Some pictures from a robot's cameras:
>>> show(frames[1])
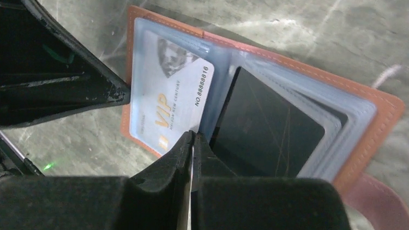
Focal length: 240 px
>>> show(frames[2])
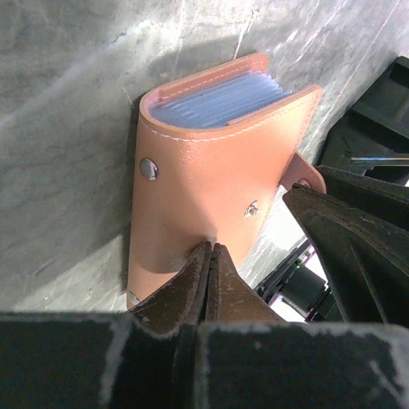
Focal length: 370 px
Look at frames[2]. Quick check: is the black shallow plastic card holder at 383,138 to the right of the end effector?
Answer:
yes
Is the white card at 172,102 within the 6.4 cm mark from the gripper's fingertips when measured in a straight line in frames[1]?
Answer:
yes
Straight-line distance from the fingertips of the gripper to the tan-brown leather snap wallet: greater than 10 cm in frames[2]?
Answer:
no
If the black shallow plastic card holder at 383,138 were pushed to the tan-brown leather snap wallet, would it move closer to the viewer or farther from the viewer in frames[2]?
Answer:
closer
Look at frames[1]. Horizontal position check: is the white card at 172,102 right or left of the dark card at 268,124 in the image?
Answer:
left
